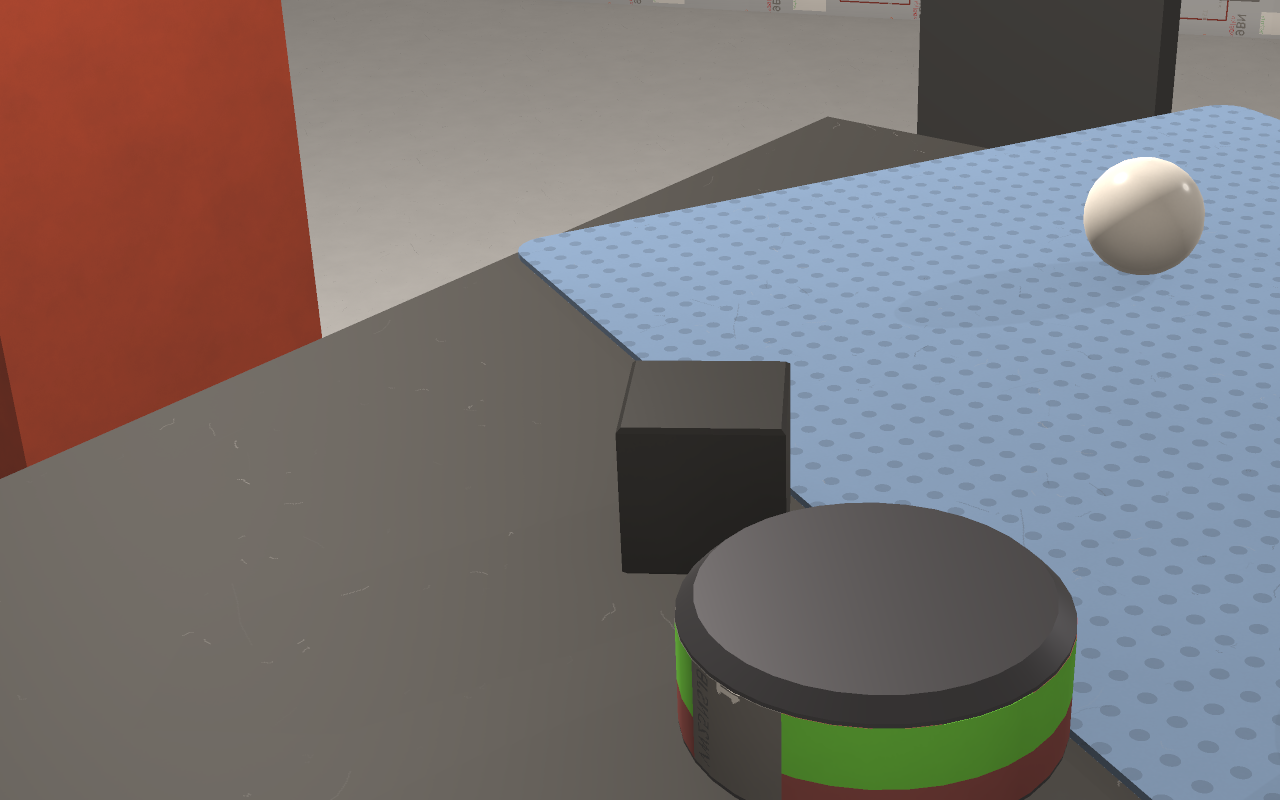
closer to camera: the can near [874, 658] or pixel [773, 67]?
The can near [874, 658], by the look of it.
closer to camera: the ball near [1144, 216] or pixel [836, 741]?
Pixel [836, 741], by the look of it.
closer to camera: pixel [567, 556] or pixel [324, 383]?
Pixel [567, 556], by the look of it.
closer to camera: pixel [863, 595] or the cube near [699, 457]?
Pixel [863, 595], by the look of it.
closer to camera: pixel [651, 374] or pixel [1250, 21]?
Pixel [651, 374], by the look of it.
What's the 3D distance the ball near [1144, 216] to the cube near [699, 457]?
It's about 228 millimeters.
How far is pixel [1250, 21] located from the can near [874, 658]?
I'd say 3703 millimeters.
